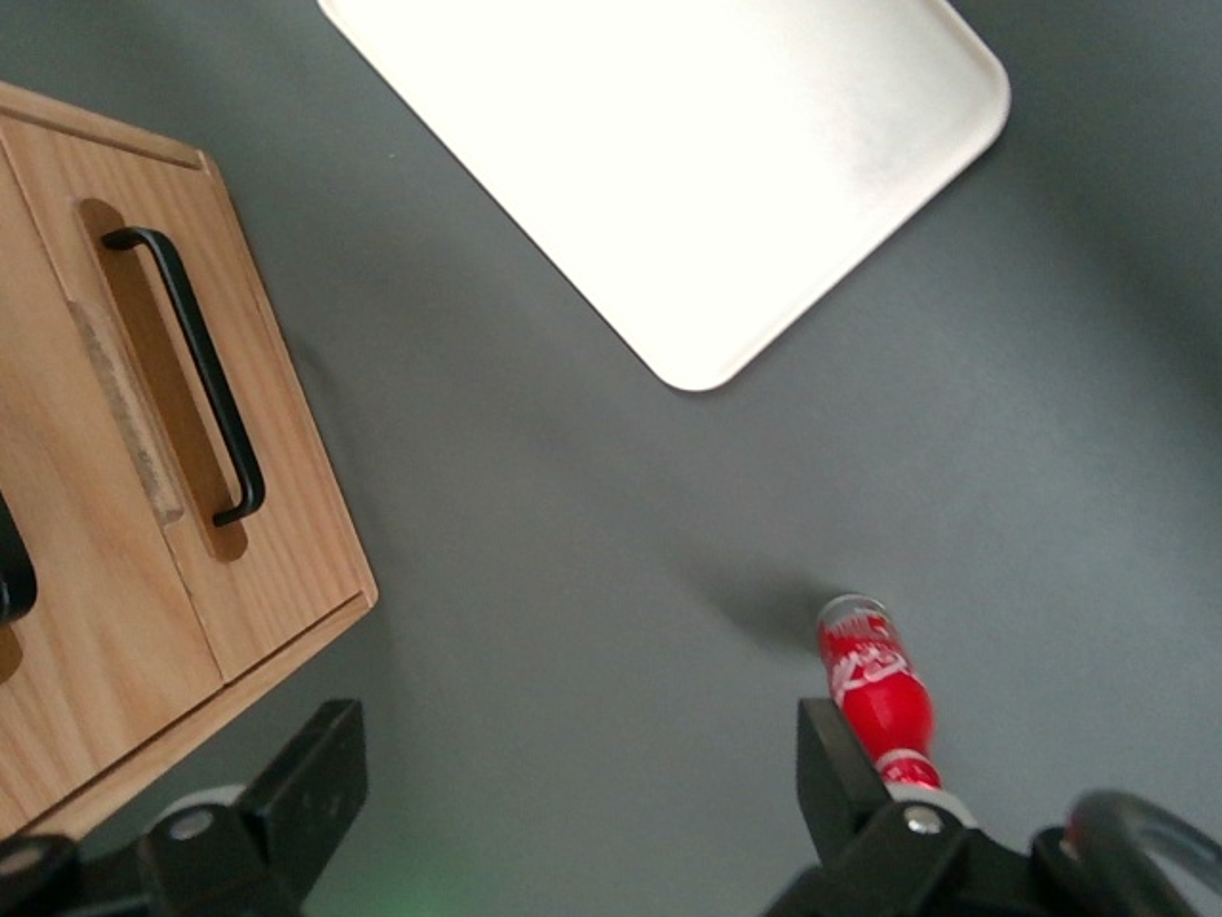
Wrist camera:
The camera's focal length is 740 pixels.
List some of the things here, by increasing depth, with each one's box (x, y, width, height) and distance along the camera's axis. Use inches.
wooden cabinet: [0, 84, 376, 751]; 15.4 in
red soda bottle: [817, 594, 124, 195]; 15.6 in
white tray: [321, 0, 689, 390]; 18.2 in

